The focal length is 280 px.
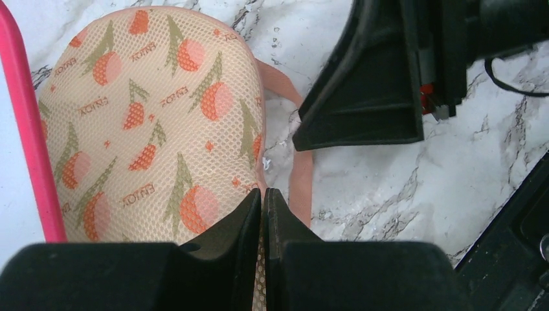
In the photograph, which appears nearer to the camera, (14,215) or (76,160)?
(76,160)

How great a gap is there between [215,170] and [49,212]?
8.1cm

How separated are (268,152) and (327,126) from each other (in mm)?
82

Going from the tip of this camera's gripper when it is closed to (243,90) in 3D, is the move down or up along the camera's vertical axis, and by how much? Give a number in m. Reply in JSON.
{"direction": "up", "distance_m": 0.066}

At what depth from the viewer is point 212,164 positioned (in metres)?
0.172

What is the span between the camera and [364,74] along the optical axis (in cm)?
15.7

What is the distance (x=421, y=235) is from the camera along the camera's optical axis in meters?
0.247

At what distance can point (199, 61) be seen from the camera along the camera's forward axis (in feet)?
0.653

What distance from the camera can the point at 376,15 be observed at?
5.30 inches

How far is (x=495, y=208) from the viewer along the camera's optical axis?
25.7 cm

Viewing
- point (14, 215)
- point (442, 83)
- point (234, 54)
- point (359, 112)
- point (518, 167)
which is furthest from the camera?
point (518, 167)

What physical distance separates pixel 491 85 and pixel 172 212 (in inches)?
12.78

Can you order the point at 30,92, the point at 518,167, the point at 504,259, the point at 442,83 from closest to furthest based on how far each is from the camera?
the point at 30,92 → the point at 442,83 → the point at 504,259 → the point at 518,167

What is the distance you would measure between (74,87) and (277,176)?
168 millimetres

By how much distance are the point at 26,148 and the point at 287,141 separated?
0.183 m

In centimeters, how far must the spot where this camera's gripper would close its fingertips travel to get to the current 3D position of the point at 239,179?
2.4

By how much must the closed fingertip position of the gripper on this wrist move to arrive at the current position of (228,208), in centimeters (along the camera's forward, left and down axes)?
(0.9, 2.0, 1.0)

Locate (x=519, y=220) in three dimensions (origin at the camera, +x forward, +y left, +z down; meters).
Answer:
(0.254, -0.222, 0.056)

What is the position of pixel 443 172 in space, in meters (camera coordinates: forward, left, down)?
(0.261, -0.156, 0.013)

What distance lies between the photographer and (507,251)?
250 mm

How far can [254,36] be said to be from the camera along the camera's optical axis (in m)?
0.275

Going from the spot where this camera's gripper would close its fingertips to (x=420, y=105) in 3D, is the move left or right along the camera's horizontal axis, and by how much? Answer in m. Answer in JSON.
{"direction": "right", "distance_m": 0.085}

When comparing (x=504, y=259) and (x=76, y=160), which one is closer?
(x=76, y=160)

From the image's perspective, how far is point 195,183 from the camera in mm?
167

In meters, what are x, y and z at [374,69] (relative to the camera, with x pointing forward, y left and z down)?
(0.154, -0.054, -0.050)

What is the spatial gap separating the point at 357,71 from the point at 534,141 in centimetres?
24.4
